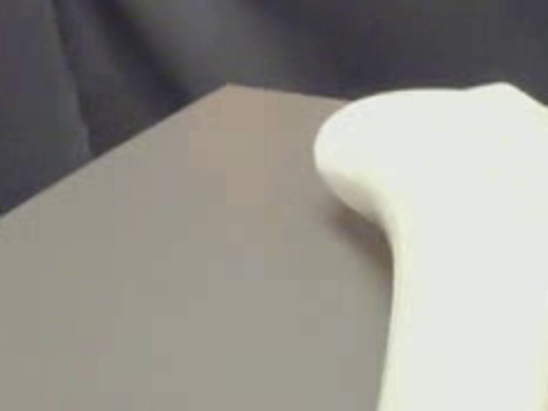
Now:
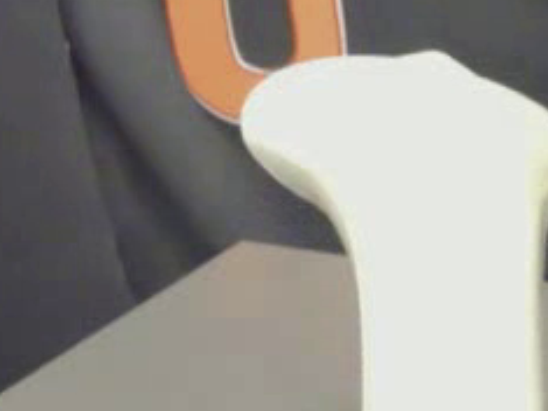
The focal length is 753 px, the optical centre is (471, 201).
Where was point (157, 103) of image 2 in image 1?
out of view
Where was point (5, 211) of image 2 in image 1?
out of view
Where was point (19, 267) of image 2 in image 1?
out of view
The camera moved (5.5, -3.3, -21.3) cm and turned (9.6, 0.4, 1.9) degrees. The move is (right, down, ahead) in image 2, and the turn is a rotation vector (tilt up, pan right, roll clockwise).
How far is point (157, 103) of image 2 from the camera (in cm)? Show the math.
Same point in image 1: out of view, so can't triangulate
Depth by eye ≈ 93.0 cm
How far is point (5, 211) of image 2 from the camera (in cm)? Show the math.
Same point in image 1: out of view, so can't triangulate
Depth by eye ≈ 89.5 cm
